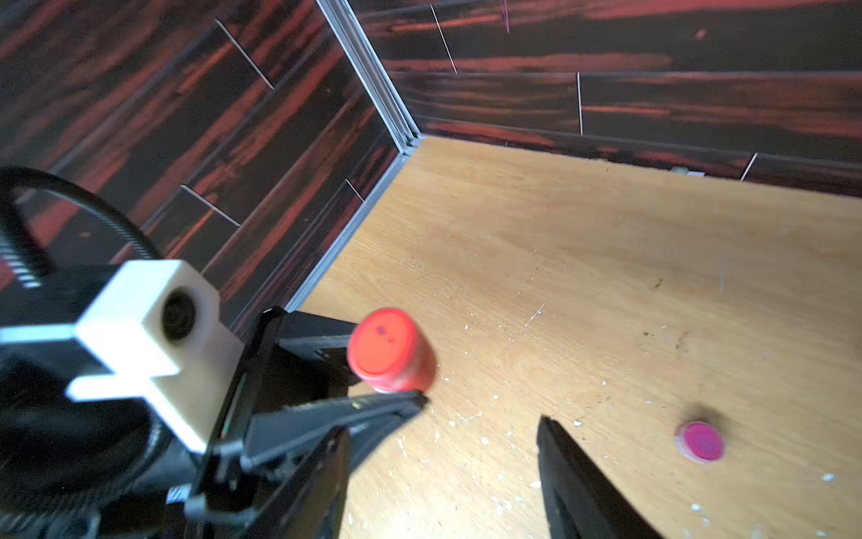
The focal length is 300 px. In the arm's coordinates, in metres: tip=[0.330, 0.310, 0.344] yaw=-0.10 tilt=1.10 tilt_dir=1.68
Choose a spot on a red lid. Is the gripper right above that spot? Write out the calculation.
Red lid: at (381, 349)
Spot straight below the gripper: (544, 473)
Error right in the image ≈ -0.033 m
Error up in the image ≈ 0.035 m
Image right, in the arm's axes = (cos(yaw), sin(yaw)) = (cos(-0.10), sin(-0.10)) = (0.995, -0.100)
Image up, in the arm's axes = (-sin(yaw), cos(yaw)) = (0.100, 0.995)
Move = error right × image right + error up × image up = -0.033 × (0.995, -0.100) + 0.035 × (0.100, 0.995) = (-0.029, 0.038) m
Target = tip + move = (0.330, 0.310) + (-0.029, 0.038) = (0.301, 0.348) m
Length of the move = √((-0.029)² + 0.038²) = 0.048 m
Lined up (within 0.02 m)? 0.048 ≥ 0.02, so no
